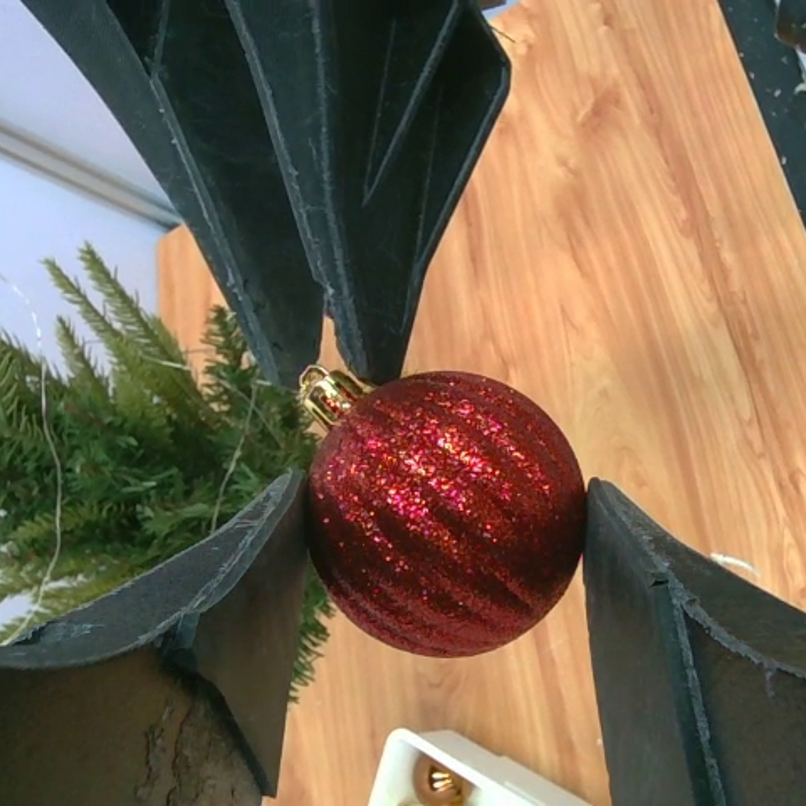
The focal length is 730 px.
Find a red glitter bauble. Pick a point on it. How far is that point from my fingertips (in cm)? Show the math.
Where the fingertips would meet: at (447, 495), depth ≈ 14.9 cm
Red glitter bauble: at (444, 477), depth ≈ 12.8 cm
Forward = object depth - fingertip depth = 12.8 - 14.9 = -2.1 cm
Right of the fingertips ≈ 0.0 cm
Down from the fingertips ≈ -0.5 cm
Distance = √(forward² + right² + down²) = √((-2.1)² + 0.0² + (-0.5)²) = 2.2 cm
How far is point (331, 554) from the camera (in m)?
0.132
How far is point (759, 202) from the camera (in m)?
0.527
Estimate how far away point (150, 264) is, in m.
0.929
